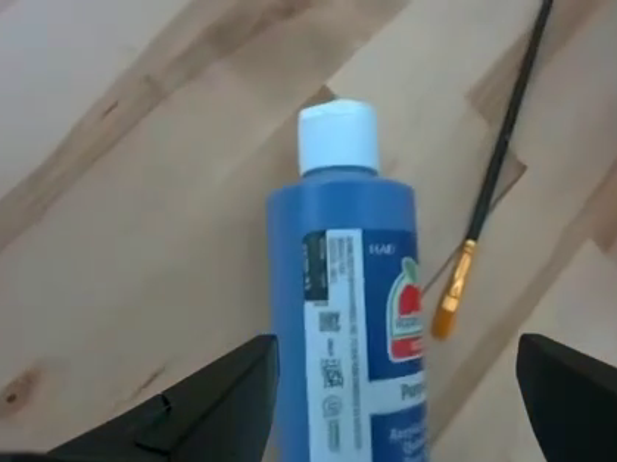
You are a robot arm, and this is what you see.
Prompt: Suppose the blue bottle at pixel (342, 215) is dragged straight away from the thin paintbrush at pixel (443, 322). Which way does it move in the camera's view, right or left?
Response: left

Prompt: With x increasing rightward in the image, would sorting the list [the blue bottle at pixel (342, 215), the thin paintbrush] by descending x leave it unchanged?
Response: no

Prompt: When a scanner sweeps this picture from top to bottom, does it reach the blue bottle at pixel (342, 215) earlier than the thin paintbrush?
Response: yes

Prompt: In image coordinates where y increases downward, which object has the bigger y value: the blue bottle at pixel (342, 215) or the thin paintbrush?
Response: the thin paintbrush

